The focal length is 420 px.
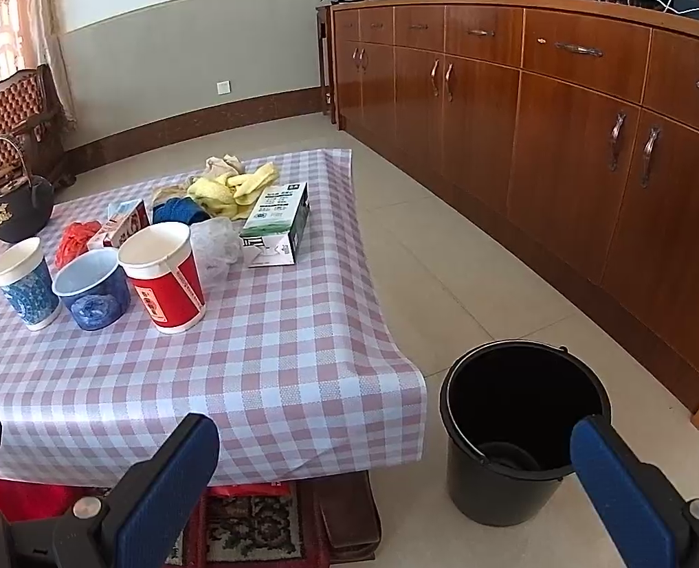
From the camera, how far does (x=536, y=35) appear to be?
0.83 metres

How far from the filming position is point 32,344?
363 millimetres

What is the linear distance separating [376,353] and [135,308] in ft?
0.83

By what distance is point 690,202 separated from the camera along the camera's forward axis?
590 millimetres

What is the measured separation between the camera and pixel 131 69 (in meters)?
2.21

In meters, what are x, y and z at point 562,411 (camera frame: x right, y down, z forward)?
(0.338, 0.204, 0.593)

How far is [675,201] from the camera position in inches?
24.49

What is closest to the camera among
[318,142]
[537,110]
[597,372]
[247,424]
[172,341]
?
[247,424]

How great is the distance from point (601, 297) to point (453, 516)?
0.64 metres

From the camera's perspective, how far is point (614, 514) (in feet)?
0.23

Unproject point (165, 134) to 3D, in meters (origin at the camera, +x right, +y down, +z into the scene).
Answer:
(-1.266, -1.004, 2.547)

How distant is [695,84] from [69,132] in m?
3.16

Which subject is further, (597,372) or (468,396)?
(597,372)

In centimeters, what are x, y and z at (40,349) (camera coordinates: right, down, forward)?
(-32.9, 6.5, 35.4)

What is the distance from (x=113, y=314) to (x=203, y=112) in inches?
102.12

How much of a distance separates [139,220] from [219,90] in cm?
243.8

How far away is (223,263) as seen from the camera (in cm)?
39.6

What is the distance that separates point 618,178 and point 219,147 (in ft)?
7.30

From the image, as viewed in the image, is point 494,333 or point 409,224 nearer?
point 494,333

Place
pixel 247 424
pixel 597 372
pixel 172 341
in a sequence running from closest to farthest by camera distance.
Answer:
pixel 247 424
pixel 172 341
pixel 597 372

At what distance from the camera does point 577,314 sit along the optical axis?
3.206 feet

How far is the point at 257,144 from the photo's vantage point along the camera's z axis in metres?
2.34

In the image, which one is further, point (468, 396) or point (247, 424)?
point (468, 396)
